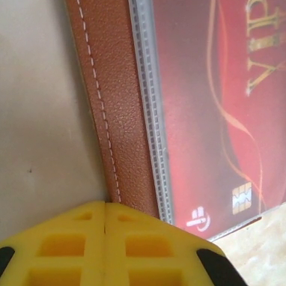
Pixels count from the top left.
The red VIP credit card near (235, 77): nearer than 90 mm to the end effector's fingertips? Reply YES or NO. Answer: YES
